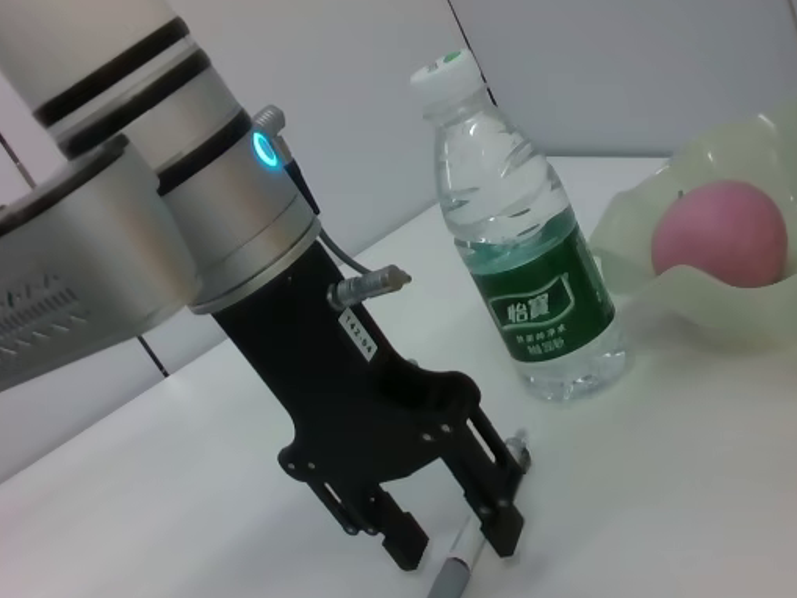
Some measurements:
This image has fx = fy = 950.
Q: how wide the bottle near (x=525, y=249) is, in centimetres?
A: About 5.9cm.
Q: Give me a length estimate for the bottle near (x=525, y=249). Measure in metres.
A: About 0.179m.
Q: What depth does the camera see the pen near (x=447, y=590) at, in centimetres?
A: About 38.9cm.
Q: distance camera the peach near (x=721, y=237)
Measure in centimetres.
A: About 46.4cm.
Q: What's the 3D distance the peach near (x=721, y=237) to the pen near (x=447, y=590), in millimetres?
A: About 218mm.
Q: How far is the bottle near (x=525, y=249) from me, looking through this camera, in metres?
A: About 0.450m.
